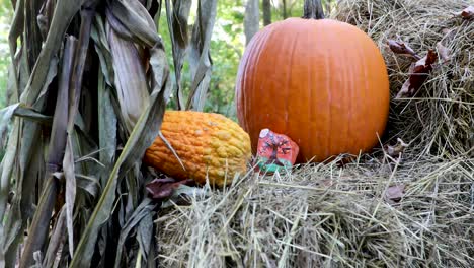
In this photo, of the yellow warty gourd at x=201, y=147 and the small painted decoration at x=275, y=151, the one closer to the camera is the yellow warty gourd.
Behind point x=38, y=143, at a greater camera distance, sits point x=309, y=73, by 26 cm.
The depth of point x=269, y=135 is 149 cm.
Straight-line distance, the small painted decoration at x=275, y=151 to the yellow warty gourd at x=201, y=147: 25 cm.
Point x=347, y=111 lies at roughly 151 cm from the camera.
